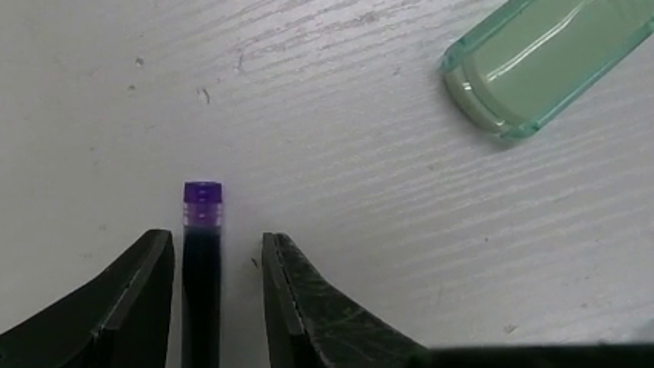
Q1. What's the forward offset of the blue pen from the fingertips along the tool axis?
A. 81 mm
B. 20 mm
C. 40 mm
D. 10 mm
A1. D

Q2. Find the left/right offset of the blue pen relative to the tips of the gripper. Use mm.
A2. Left 2 mm.

